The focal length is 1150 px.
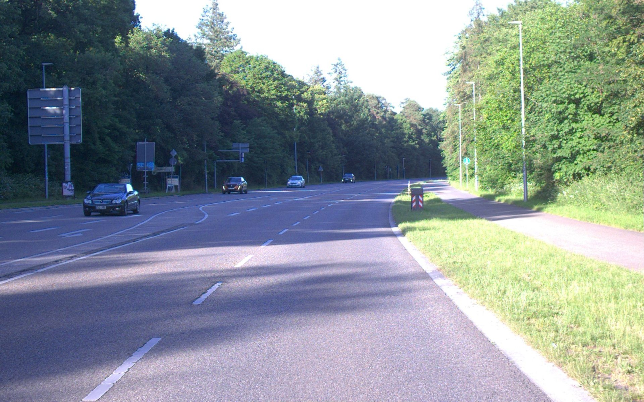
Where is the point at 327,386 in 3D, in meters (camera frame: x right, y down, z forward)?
(0.05, 1.42, 8.62)

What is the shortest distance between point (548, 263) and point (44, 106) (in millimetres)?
49570

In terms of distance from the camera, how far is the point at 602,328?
1169cm

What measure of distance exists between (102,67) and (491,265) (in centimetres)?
5914

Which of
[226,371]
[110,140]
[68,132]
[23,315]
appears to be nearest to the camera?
[226,371]

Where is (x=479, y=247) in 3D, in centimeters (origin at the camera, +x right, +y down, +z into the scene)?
(345, 108, 2478)

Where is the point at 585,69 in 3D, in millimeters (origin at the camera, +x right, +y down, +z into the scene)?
(10543, -5015, 45649)

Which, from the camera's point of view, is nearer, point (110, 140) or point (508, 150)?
point (508, 150)

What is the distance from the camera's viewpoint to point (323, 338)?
11239mm

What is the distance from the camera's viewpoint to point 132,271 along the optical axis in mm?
19027

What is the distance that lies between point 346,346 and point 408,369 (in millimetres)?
1441

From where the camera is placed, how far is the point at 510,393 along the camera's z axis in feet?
28.1

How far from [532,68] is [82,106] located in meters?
26.1

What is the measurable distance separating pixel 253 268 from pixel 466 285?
15.1 feet

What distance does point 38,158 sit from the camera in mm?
73219

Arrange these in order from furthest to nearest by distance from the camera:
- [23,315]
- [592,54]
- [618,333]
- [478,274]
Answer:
[592,54], [478,274], [23,315], [618,333]

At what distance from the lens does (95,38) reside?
79.1 meters

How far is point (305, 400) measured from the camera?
817 centimetres

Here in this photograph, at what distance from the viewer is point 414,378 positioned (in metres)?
9.20

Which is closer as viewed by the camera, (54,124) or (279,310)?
(279,310)

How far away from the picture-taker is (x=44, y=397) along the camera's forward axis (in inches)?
324

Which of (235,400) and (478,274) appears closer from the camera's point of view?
(235,400)

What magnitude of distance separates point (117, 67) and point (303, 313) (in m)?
65.8
